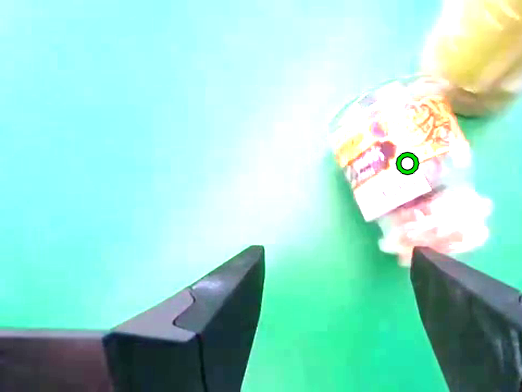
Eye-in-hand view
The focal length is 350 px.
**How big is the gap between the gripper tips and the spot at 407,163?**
3.8 cm.

